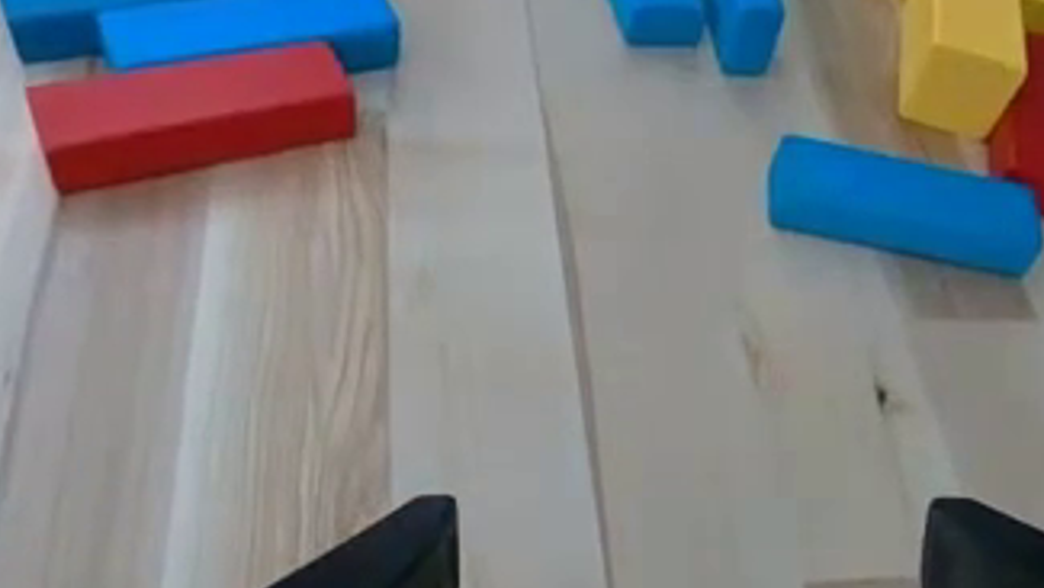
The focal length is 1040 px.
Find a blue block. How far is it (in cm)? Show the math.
Location: (865, 197)
Opposite edges: (768, 178), (1042, 234)
Size in the image = √((1042 − 768)² + (234 − 178)²) = 280 px
Actual size ≈ 7.8 cm
Depth = focal length × actual size ÷ size in the image = 1040 × 7.8 ÷ 280 = 29.0 cm
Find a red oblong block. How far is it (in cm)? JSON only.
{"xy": [1035, 142], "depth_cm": 31.2}
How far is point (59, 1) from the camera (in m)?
0.269
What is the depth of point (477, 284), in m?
0.258
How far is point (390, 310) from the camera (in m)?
0.249
